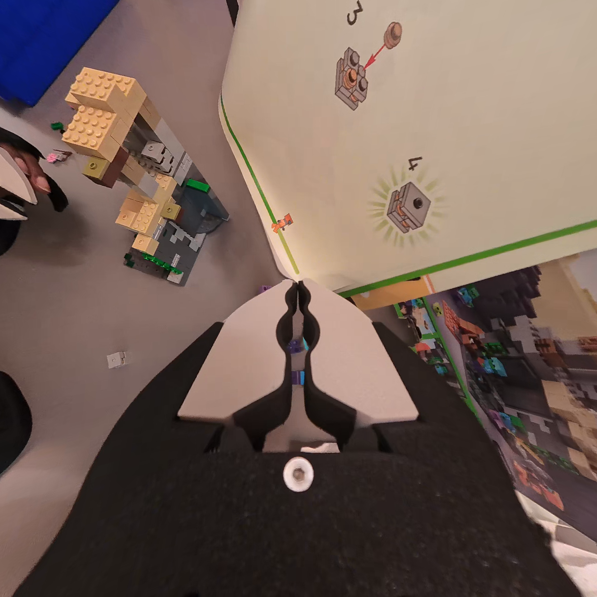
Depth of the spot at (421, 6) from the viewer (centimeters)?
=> 7.2 cm
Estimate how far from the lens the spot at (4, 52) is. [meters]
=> 0.361 m
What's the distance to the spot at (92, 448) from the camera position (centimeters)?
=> 30.7 cm
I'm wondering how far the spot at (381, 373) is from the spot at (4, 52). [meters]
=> 0.652 m
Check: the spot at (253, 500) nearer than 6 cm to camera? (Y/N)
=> Y
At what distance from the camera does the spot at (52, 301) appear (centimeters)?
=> 34.9 cm
